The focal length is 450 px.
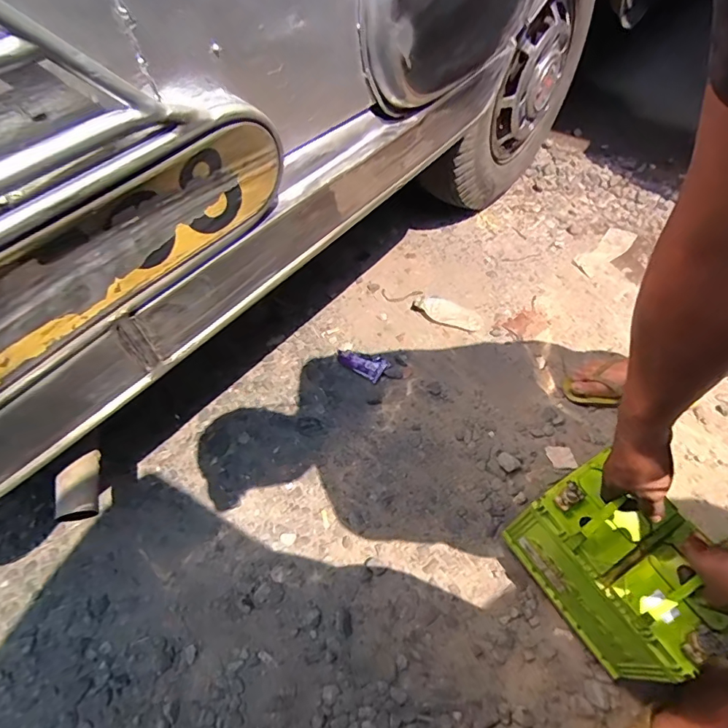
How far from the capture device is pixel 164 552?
0.85 metres

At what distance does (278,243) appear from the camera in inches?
26.61

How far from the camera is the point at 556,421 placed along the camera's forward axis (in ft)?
3.25

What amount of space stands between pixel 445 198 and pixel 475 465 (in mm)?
789

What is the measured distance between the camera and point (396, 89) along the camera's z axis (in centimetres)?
70.6

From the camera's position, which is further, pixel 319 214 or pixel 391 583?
pixel 391 583

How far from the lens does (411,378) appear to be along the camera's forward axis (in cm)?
107.2

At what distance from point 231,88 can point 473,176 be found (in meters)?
0.87

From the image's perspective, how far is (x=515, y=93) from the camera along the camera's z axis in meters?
1.17

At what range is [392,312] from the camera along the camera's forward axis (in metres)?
1.23

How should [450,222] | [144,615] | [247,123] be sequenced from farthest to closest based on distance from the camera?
[450,222] → [144,615] → [247,123]

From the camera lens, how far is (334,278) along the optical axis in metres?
1.30

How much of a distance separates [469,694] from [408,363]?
0.65 m

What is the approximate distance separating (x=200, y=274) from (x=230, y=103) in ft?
0.67

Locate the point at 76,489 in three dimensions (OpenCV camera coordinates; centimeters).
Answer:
(-40.1, 17.4, 62.7)

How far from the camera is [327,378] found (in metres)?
1.08

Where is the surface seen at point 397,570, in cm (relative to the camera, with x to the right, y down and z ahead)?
(6.1, 37.3, 81.3)

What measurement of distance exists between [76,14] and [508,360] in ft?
3.22

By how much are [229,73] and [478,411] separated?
784 millimetres

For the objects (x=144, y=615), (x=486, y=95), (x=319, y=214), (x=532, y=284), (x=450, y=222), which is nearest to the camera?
(x=319, y=214)

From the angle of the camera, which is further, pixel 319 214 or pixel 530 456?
pixel 530 456

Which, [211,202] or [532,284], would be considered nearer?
[211,202]

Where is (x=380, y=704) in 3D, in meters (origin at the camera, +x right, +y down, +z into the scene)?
(0.025, 0.525, 0.695)
